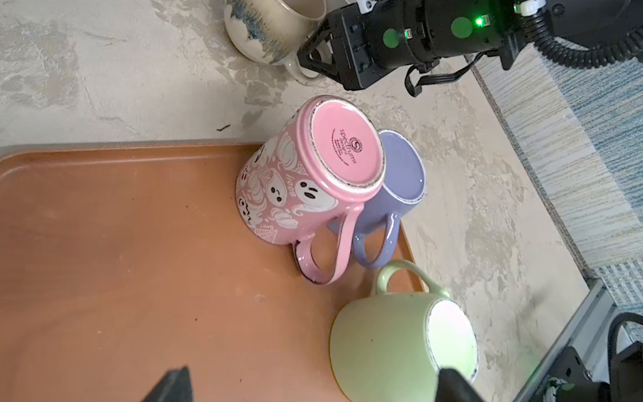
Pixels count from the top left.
Which is the more distant of the point at (597, 120) and the beige mug at (274, 10)? Answer: The point at (597, 120)
Which is the more distant of the point at (192, 88) and the point at (98, 87)? Answer: The point at (192, 88)
Which is the more distant of the point at (519, 24) and the point at (108, 48)? Answer: The point at (108, 48)
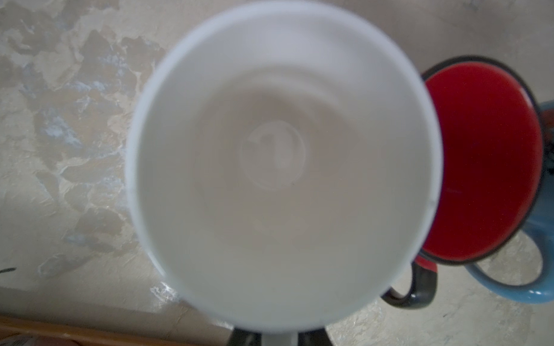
Which is the more distant of the point at (87, 234) and the point at (461, 336)? Answer: The point at (461, 336)
Which is the more distant of the point at (180, 324) and the point at (428, 321)? Answer: The point at (428, 321)
Which is the more distant of the point at (481, 24) and the point at (154, 298)? Answer: The point at (481, 24)
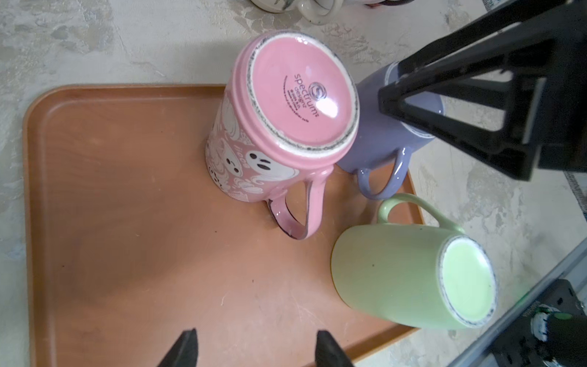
Which is the more distant of the point at (442, 55) and the pale green mug at (394, 273)? Answer: The pale green mug at (394, 273)
Which is the more distant of the point at (509, 257) and the orange-brown plastic tray at (132, 235)? Answer: The point at (509, 257)
Which is the more distant of the point at (212, 11) and the point at (127, 360)? Answer: The point at (212, 11)
